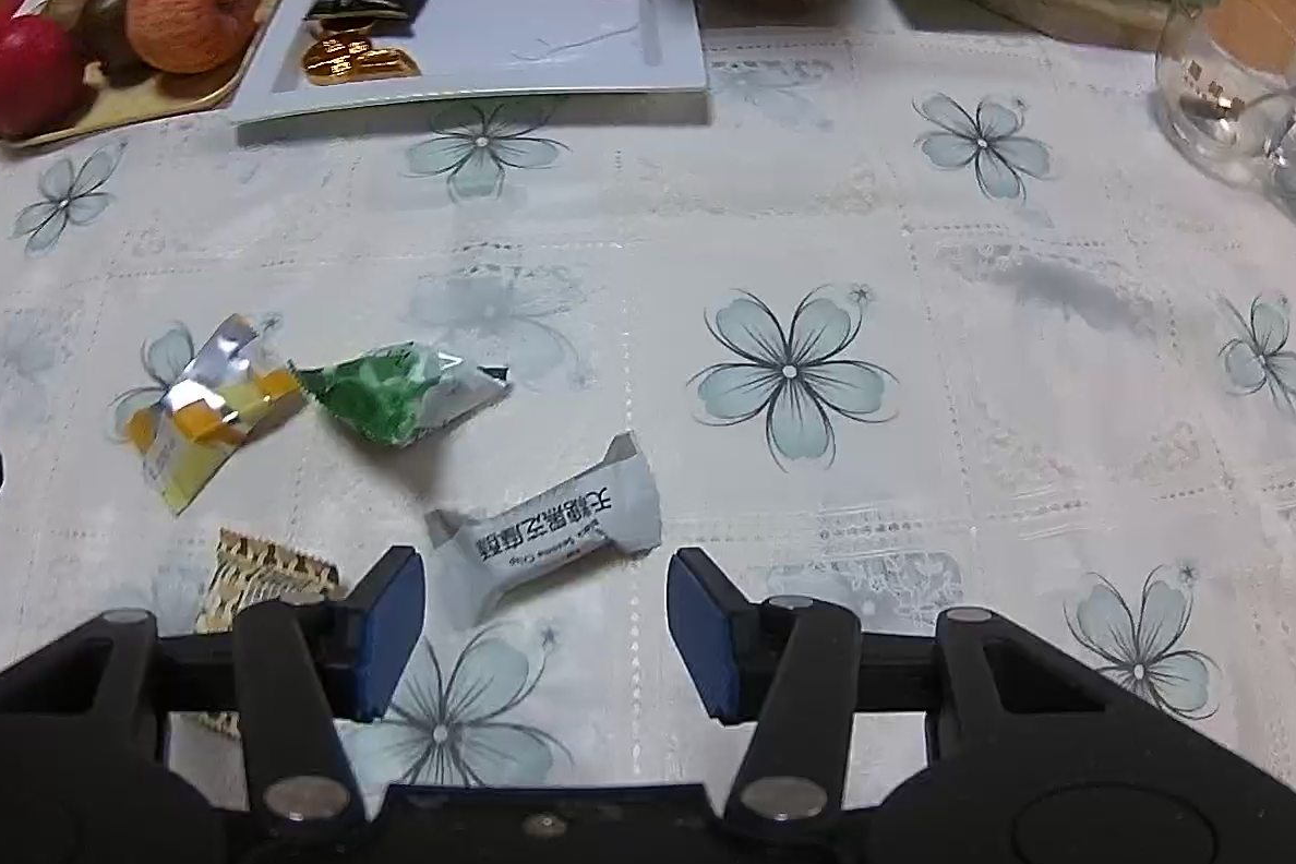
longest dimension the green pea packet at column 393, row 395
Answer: 0.069 m
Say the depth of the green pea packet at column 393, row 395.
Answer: 0.289 m
